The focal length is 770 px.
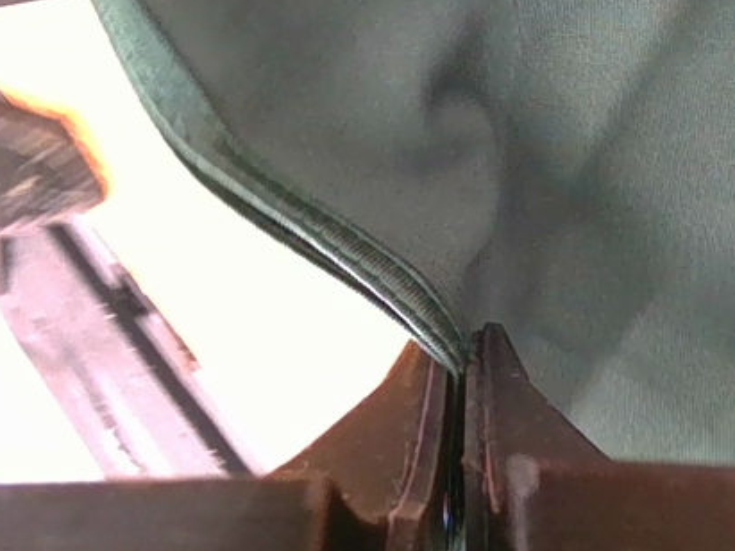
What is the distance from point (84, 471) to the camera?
44.8 centimetres

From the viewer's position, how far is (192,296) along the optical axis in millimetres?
294

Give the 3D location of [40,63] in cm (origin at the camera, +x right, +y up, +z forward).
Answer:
(-13.1, 8.6, 32.6)

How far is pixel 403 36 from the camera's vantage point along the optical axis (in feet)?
0.462

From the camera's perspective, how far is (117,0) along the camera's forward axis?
0.397 feet

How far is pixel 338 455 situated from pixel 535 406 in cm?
2.8

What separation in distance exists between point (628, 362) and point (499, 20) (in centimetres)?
7.0

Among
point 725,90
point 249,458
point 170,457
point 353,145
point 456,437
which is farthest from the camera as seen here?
point 170,457

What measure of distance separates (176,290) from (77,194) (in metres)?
0.194

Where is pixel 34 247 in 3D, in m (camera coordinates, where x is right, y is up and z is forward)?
(-0.161, 0.014, 0.396)

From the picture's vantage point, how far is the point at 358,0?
0.139 metres

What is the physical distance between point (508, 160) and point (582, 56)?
0.081 feet

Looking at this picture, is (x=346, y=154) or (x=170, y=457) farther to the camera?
(x=170, y=457)

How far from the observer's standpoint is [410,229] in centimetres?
13.3

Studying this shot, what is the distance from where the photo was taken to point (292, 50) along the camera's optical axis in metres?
0.135

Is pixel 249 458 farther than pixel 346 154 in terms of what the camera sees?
Yes

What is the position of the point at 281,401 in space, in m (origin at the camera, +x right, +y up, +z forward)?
(-0.028, -0.043, 0.268)

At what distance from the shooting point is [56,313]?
15.89 inches

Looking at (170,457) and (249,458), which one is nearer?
(249,458)

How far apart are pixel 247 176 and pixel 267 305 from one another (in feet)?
0.457

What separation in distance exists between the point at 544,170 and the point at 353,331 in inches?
3.77

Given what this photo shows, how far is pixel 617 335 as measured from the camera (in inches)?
5.75

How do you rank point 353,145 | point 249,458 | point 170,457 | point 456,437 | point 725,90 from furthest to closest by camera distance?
point 170,457 → point 249,458 → point 353,145 → point 725,90 → point 456,437
